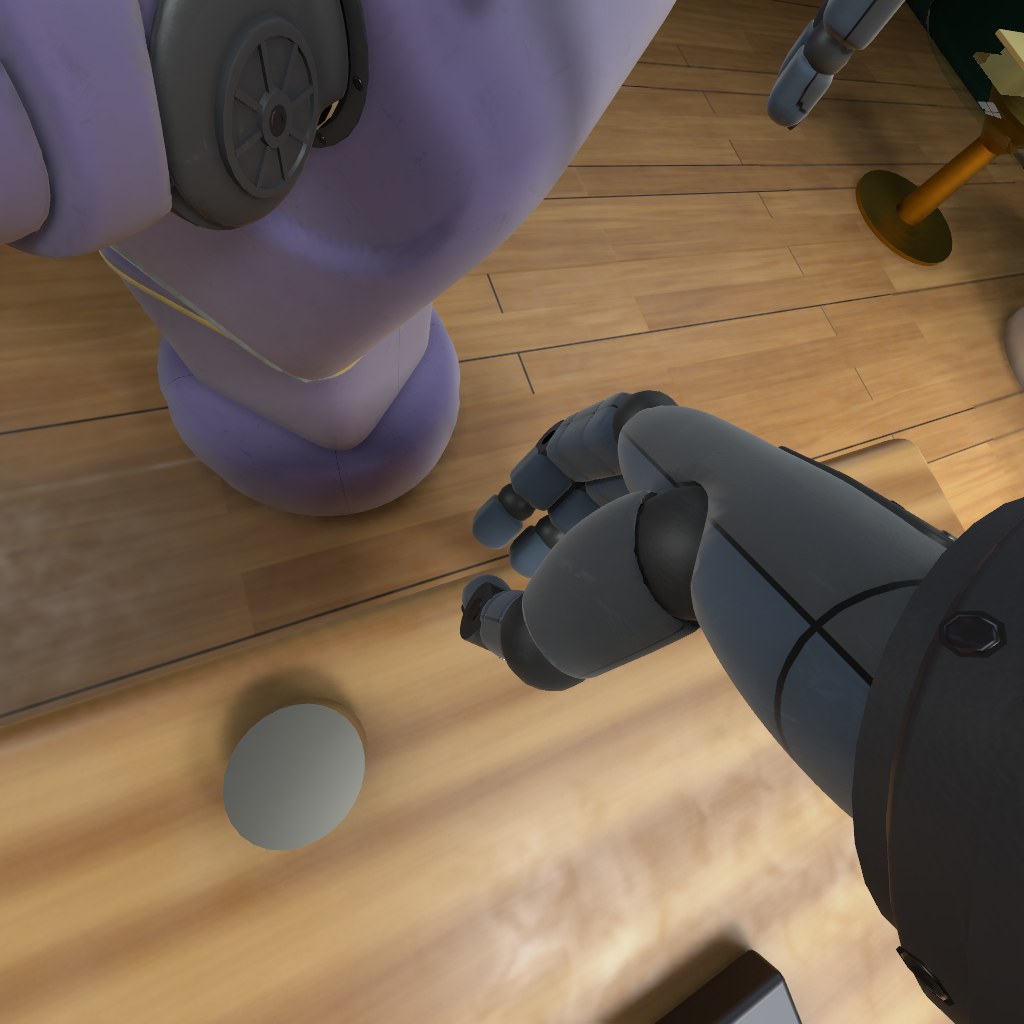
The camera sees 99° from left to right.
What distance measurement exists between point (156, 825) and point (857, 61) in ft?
11.950

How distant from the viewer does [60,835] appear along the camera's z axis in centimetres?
17.7

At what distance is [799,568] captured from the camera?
5.1cm

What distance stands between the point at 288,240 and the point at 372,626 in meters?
0.271

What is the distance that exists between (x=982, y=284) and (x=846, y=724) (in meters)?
2.905

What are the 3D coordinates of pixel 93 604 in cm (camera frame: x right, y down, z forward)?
(-77.0, 17.0, 80.7)

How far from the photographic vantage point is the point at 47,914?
170 millimetres

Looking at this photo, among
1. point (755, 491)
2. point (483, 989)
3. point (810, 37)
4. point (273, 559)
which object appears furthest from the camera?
point (273, 559)

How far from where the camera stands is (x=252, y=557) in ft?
2.932

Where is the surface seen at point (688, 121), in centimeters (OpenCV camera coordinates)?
(68.1, -150.8, 169.4)

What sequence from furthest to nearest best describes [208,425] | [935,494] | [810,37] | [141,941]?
[208,425]
[935,494]
[141,941]
[810,37]

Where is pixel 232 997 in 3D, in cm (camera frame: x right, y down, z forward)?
(-11.3, 19.5, 17.7)

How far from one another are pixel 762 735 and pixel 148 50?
0.402 metres

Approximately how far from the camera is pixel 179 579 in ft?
2.793

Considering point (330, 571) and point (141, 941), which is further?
point (330, 571)

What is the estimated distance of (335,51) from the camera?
0.185 m

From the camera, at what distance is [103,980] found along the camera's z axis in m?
0.169

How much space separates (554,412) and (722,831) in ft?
3.375

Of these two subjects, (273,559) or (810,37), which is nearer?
(810,37)

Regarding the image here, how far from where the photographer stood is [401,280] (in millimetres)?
295

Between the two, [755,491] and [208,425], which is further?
[208,425]

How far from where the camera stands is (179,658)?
81.6cm

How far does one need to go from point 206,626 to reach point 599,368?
112.3 centimetres
